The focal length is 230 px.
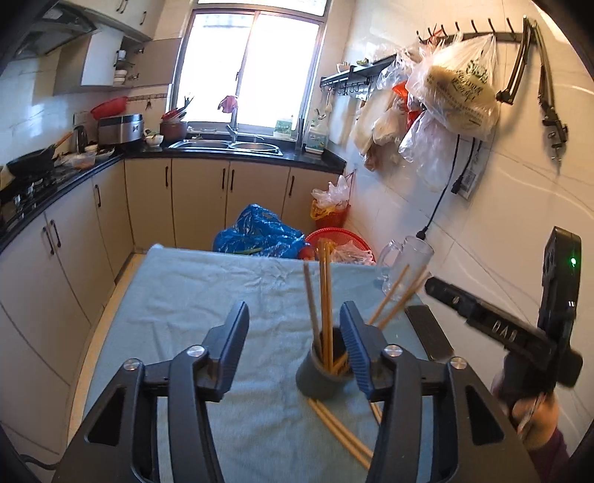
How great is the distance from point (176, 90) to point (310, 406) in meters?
2.107

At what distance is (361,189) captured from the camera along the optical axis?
3.786 feet

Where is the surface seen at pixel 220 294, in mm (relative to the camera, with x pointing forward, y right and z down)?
(435, -149, 93)

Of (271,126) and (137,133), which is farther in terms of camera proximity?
(271,126)

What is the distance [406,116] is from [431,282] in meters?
0.788

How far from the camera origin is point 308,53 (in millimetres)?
1395

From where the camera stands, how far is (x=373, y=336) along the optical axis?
94 millimetres

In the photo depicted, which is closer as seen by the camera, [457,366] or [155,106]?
[457,366]

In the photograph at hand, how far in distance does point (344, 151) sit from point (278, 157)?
43.5cm

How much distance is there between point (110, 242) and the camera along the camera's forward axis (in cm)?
106.1

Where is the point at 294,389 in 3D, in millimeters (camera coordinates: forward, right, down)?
(300, 0, 216)

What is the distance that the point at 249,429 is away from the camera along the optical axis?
231 millimetres

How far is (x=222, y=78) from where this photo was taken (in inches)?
55.68

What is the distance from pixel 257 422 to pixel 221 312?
0.695 ft

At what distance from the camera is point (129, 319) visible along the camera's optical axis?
0.316 m

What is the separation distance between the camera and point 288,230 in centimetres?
84.3

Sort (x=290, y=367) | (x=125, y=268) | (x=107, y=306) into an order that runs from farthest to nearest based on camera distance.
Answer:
(x=125, y=268) > (x=107, y=306) > (x=290, y=367)
